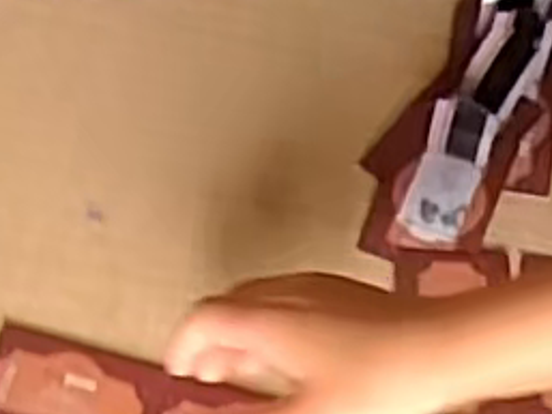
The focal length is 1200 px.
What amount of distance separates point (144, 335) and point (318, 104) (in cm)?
15.4

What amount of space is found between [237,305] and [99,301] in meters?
0.137

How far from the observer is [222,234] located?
59.6 centimetres

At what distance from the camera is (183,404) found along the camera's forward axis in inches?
21.68

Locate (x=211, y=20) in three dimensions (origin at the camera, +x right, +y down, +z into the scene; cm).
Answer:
(-3.5, -10.2, 66.0)

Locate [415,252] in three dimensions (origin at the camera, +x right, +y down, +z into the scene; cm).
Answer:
(6.7, 2.2, 58.8)

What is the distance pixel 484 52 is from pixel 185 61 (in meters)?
0.156

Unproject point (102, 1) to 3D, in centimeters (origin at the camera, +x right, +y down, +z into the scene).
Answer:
(-9.6, -11.4, 66.2)

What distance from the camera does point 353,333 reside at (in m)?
0.437

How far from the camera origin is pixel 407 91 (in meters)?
0.644

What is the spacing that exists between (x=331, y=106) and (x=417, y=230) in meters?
0.086

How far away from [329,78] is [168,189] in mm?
108

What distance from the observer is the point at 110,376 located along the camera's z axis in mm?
560

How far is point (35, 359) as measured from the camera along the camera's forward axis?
565 millimetres

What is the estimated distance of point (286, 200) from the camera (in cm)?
60.2

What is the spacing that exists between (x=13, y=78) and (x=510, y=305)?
329mm

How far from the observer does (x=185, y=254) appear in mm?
592

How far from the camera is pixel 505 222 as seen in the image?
60.3 cm
